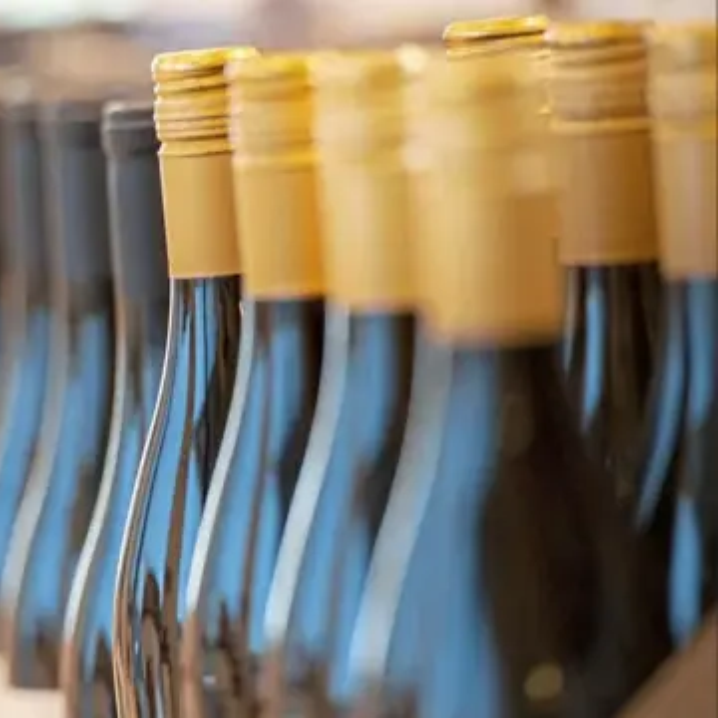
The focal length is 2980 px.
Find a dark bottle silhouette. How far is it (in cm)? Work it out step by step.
Position in the image: (68, 399)
Edge pixels: (38, 687), (92, 106)
Size in pixels = sqrt((92 - 38)**2 + (687 - 106)**2) = 584 px
Real size ~ 18.5 cm
Distance from the camera = focal length * real size / size in pixels = 2980 * 18.5 / 584 = 94.4 cm
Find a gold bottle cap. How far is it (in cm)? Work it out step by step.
Position in the image: (487, 204)
Edge pixels: (473, 62), (499, 344)
Size in pixels = sqrt((499 - 473)**2 + (344 - 62)**2) = 283 px
Real size ~ 5.9 cm
Distance from the camera = focal length * real size / size in pixels = 2980 * 5.9 / 283 = 62.1 cm
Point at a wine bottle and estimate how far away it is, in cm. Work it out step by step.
Position in the image: (689, 330)
Edge pixels: (683, 641), (689, 24)
Size in pixels = sqrt((689 - 683)**2 + (641 - 24)**2) = 617 px
Real size ~ 14.2 cm
Distance from the camera = focal length * real size / size in pixels = 2980 * 14.2 / 617 = 68.6 cm
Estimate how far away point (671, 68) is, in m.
0.65
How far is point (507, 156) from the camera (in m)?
0.62
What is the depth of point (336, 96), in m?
0.65
